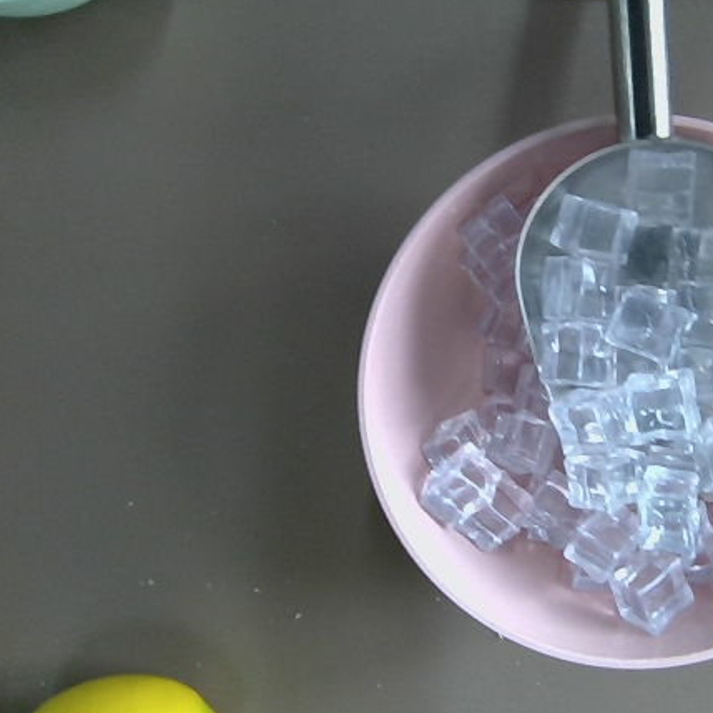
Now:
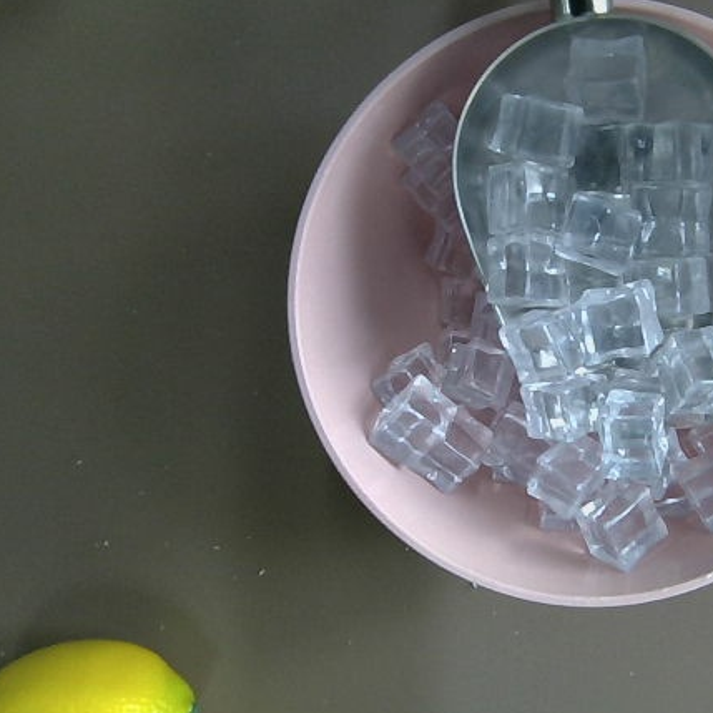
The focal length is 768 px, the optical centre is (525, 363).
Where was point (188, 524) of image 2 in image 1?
[231, 566]
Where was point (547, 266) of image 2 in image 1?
[596, 350]
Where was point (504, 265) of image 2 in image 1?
[556, 347]
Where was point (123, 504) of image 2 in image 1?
[170, 544]
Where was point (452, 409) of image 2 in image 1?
[497, 475]
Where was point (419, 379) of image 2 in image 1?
[468, 446]
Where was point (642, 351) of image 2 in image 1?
[682, 434]
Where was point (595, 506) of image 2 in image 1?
[627, 572]
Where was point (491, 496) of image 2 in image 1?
[525, 555]
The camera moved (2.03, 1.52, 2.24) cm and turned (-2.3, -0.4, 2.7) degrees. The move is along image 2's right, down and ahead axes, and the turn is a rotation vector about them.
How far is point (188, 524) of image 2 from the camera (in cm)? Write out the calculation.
Same point in image 1: (231, 566)
Lens distortion: small
Corrected for the turn = (231, 566) rotated by (2.3, 0.4, -2.7) degrees = (249, 546)
Disparity in x = 249 − 188 = 61 px
Pixels from centre = 249 − 525 = -276 px
Depth = (focal length × move right − pixels from centre × move ahead) / disparity = (768 × 2.03 − (-276) × 2.24) / 61 = (1559.04 − (-618.24)) / 61 = 2177.28 / 61 = 35.7 cm
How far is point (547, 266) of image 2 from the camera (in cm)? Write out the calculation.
Same point in image 1: (596, 350)
Lens distortion: small
Corrected for the turn = (596, 350) rotated by (2.3, 0.4, -2.7) degrees = (600, 316)
Disparity in x = 600 − 547 = 53 px
Pixels from centre = 600 − 525 = 75 px
Depth = (focal length × move right − pixels from centre × move ahead) / disparity = (768 × 2.03 − 75 × 2.24) / 53 = (1559.04 − 168) / 53 = 1391.04 / 53 = 26.2 cm
